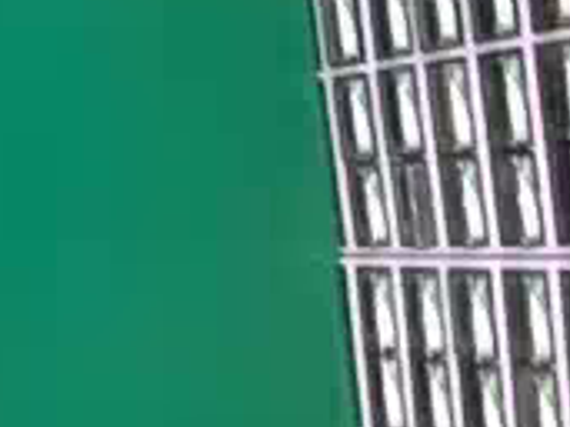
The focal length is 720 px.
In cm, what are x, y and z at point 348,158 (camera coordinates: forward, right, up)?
(65.3, 5.4, 5.0)

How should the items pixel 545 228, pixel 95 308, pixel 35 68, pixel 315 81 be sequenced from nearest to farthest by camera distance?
pixel 35 68
pixel 95 308
pixel 545 228
pixel 315 81

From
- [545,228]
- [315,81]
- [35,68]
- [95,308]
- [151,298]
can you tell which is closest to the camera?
[35,68]

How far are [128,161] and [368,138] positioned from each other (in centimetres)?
25.6

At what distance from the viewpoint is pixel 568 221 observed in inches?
22.54

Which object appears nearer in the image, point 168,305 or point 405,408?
point 168,305

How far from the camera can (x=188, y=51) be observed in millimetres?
502

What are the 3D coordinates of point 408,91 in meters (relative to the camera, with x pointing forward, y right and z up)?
(0.612, 0.100, 0.102)

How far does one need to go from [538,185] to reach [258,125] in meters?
0.216

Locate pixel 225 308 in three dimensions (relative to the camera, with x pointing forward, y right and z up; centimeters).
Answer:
(53.5, -4.6, -6.9)

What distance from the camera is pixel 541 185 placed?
1.887ft

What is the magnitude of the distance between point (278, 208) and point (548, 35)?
239mm

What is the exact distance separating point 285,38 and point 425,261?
0.730ft

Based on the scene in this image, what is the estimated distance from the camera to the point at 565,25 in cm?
54.5

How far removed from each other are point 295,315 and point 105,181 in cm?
23.7

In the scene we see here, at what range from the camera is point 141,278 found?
0.462m

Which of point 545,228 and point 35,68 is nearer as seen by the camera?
point 35,68

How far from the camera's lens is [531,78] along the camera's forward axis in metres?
0.562

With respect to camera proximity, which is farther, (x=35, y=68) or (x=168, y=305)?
(x=168, y=305)

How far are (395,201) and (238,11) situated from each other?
212mm

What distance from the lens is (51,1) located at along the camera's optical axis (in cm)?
39.4

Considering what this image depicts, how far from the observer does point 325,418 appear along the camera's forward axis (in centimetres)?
64.9

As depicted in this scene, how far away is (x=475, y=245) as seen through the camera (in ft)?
2.001
